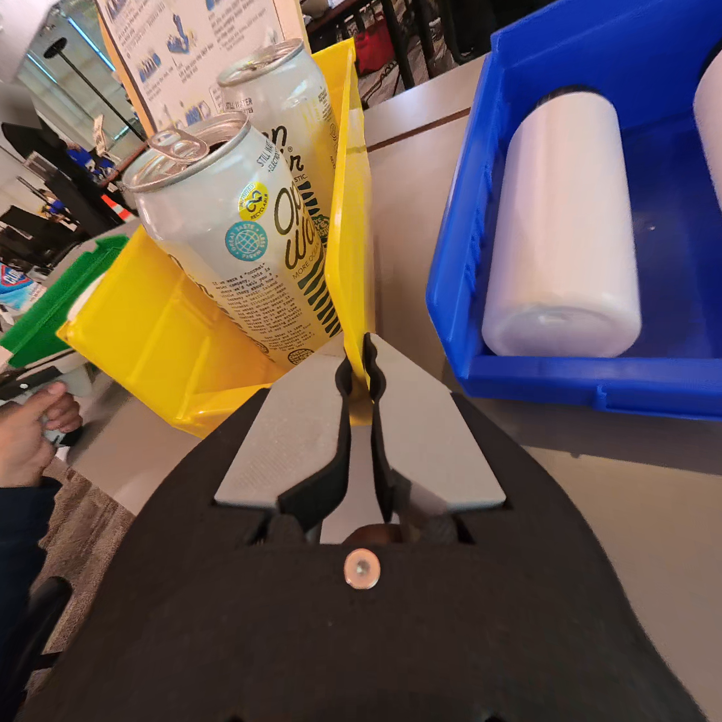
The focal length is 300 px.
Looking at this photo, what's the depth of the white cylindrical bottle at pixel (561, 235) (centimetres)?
Looks like 15.9 cm.
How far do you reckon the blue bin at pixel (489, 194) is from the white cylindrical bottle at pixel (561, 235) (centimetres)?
Around 8.4 cm, point to point.
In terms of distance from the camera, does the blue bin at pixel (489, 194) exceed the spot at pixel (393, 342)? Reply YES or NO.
NO
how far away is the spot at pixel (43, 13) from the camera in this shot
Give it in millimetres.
Approximately 4618 mm.
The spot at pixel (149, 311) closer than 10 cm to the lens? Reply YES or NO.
NO
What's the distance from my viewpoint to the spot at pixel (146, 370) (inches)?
Approximately 6.3 in.
